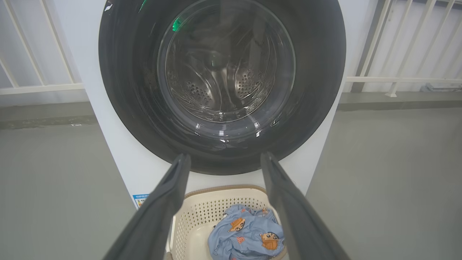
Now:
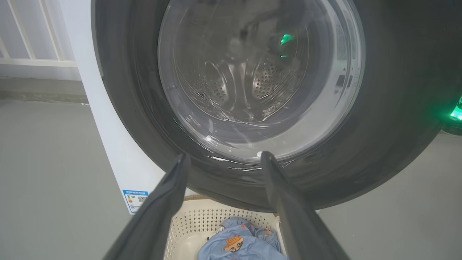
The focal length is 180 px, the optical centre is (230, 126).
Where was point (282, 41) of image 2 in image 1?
[254, 51]
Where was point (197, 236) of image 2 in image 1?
[204, 227]
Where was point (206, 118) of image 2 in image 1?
[199, 121]
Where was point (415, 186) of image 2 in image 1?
[388, 158]
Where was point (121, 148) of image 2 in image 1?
[128, 157]
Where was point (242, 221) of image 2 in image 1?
[242, 207]
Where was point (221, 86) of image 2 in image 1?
[206, 92]
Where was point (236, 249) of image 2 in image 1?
[240, 228]
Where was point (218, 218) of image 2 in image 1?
[221, 208]
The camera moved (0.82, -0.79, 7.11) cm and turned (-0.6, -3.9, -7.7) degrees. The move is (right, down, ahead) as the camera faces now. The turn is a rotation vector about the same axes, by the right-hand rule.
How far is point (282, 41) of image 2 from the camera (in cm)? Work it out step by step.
Match in image 1: (254, 51)
Lens distortion: small
Without the rotation = (254, 51) rotated by (0.6, 3.9, 7.7) degrees = (277, 53)
Parallax in y = 53 - 41 = 12 px
Pixels from centre = 53 - 126 = -73 px
Depth = (focal length × move down - pixels from centre × move ahead) / parallax = (180 × (-0.79) - (-73) × 7.11) / 12 = (-142.2 - (-519.03)) / 12 = 376.83 / 12 = 31.4 cm
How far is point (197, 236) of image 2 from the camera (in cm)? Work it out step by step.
Match in image 1: (204, 227)
Lens distortion: small
Without the rotation = (204, 227) rotated by (0.6, 3.9, 7.7) degrees = (204, 220)
Parallax in y = 220 - 236 = -16 px
Pixels from centre = 220 - 126 = 94 px
Depth = (focal length × move down - pixels from centre × move ahead) / parallax = (180 × (-0.79) - 94 × 7.11) / (-16) = (-142.2 - 668.34) / (-16) = -810.54 / (-16) = 50.7 cm
